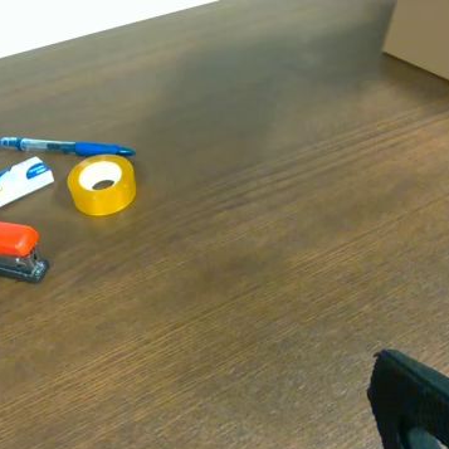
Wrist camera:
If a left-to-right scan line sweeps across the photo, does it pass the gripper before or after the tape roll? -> after
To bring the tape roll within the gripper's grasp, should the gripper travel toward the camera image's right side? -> no
